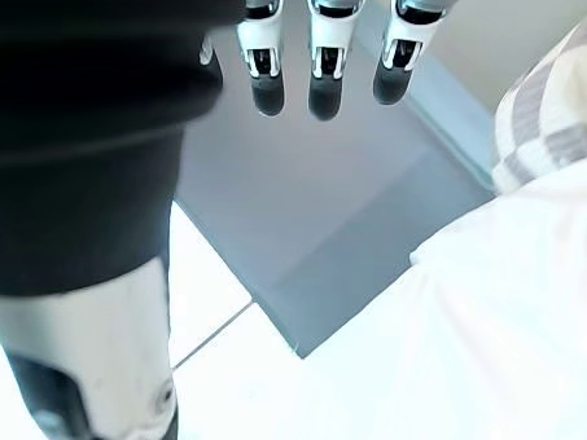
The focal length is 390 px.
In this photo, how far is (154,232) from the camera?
0.064m

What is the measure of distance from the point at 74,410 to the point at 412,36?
0.164 m

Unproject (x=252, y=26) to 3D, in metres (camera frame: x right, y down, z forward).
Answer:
(-0.017, -0.080, 0.159)

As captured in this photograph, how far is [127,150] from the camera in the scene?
0.176ft

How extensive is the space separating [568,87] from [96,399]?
0.460m

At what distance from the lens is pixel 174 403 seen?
0.079 meters

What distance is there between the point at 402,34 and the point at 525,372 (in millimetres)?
140

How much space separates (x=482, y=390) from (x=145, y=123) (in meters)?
0.164

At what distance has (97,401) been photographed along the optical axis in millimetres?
65

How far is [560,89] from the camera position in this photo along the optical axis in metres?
0.380

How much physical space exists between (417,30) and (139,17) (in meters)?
0.135

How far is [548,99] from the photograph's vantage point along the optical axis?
0.389 m

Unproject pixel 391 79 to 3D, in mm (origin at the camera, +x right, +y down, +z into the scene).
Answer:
(48, -68, 187)

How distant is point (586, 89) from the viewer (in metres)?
0.359

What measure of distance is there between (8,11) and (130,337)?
47 mm

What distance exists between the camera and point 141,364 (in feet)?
0.223

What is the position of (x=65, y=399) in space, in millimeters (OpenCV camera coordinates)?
(-35, 28, 62)

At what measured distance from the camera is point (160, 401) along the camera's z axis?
74mm
